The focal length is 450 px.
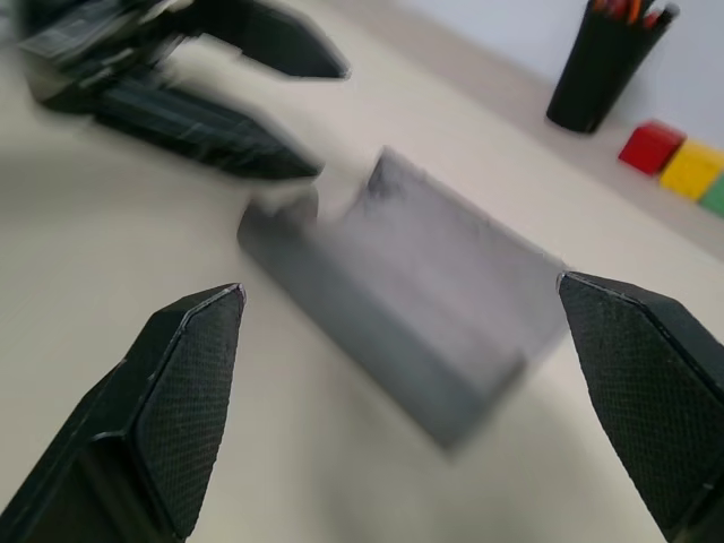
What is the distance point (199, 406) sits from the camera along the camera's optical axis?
75 mm

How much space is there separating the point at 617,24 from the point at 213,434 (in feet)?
1.596

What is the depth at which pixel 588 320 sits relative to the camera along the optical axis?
0.295 feet

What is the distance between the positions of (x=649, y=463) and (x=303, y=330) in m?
0.168

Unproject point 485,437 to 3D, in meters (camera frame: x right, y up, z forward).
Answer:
(0.056, -0.072, 0.192)

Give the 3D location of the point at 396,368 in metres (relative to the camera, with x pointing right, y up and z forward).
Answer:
(0.019, -0.046, 0.211)

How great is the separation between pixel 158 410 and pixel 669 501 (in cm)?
7.5

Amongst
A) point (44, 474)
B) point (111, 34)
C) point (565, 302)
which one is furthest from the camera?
point (111, 34)

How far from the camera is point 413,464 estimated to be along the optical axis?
0.181 meters

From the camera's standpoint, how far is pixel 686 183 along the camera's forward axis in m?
0.421

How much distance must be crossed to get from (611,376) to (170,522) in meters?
0.077

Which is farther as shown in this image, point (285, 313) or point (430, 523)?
point (285, 313)

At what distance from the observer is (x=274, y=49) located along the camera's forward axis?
0.196 metres

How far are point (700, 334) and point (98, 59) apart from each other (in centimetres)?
16.5

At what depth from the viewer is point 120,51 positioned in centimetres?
14.1

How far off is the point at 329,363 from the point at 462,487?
0.077 m

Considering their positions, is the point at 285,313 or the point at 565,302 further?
the point at 285,313

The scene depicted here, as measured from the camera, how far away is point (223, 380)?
8.7 centimetres

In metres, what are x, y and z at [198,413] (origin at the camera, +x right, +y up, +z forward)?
(-0.027, -0.024, 0.075)

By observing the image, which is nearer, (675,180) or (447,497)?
(447,497)

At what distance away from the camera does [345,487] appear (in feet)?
0.554

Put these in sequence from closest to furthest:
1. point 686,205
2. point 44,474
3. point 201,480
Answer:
point 44,474
point 201,480
point 686,205

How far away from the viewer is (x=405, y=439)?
0.189m
